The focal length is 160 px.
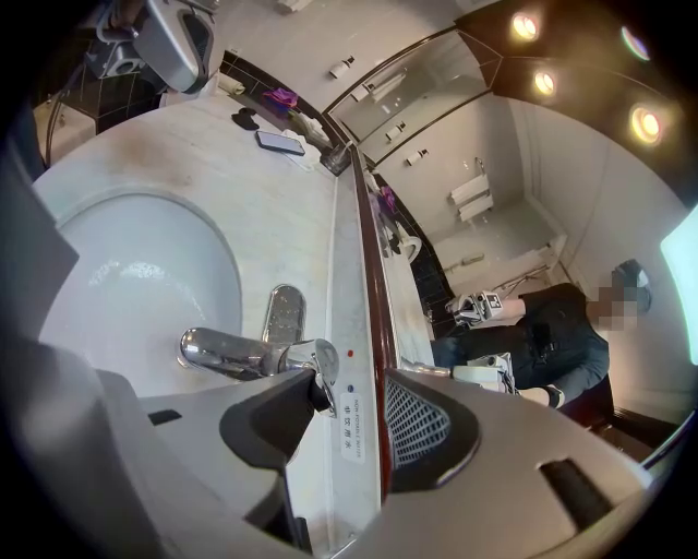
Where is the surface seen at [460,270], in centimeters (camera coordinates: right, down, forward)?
(109.3, -9.8, 145.6)

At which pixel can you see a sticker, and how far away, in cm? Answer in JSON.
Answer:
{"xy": [347, 426], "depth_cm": 18.9}

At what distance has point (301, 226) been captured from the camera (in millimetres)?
371

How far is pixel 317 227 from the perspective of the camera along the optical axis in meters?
0.416

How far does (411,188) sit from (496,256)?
1.022m

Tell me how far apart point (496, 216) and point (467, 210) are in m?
0.410

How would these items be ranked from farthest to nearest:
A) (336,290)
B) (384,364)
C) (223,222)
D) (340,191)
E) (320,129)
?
1. (320,129)
2. (340,191)
3. (336,290)
4. (223,222)
5. (384,364)

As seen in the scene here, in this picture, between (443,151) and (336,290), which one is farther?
(443,151)

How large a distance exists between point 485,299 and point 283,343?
0.563m

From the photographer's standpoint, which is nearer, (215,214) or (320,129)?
(215,214)

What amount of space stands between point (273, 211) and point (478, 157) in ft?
5.094

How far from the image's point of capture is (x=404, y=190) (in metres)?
1.244

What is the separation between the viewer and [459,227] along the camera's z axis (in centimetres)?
147.8

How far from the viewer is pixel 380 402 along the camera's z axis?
6.80 inches

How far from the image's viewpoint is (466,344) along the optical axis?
639 mm

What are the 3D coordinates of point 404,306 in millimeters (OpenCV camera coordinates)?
(217, 107, 648)

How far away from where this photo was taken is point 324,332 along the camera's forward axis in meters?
0.293

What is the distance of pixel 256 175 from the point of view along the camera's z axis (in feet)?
1.053
